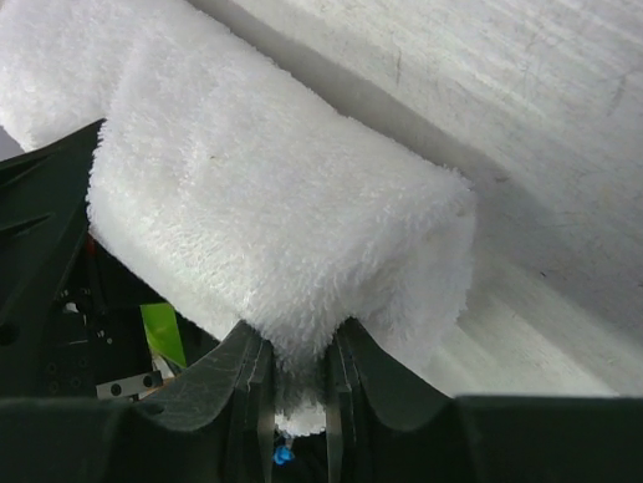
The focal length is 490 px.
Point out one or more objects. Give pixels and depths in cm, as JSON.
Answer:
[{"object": "white rolled towel", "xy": [269, 212], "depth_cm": 12.7}]

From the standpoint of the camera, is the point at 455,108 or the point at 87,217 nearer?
the point at 455,108

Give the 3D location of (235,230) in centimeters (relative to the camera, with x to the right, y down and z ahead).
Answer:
(-2.3, -0.3, 12.8)

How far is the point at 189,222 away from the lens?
13.6 cm

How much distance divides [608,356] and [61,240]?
0.554 ft

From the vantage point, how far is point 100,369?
0.232 m

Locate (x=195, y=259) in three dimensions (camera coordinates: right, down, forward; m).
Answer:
(-0.034, 0.005, 0.133)

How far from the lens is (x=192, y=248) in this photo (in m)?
0.134

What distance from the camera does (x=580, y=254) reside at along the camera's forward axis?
10.9 cm

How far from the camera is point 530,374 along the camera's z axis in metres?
0.170

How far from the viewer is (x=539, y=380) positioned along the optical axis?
16.7 centimetres

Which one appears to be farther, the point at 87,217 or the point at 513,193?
the point at 87,217

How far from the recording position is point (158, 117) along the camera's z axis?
14.7 cm

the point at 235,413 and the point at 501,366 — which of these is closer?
the point at 235,413

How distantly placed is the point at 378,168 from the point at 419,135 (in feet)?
0.049

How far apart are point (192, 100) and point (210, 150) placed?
1.9cm

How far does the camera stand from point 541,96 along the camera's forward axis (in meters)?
0.089

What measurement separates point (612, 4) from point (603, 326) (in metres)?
0.078
